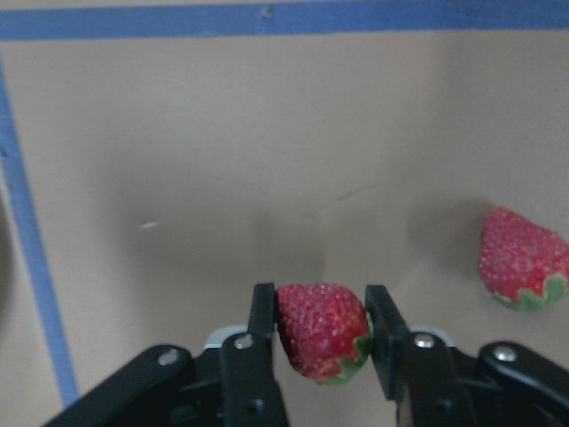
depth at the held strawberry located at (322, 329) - 5 in
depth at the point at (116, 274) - 7 in
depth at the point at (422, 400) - 3 in
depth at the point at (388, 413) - 8 in
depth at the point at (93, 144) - 6 in
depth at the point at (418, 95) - 6 in
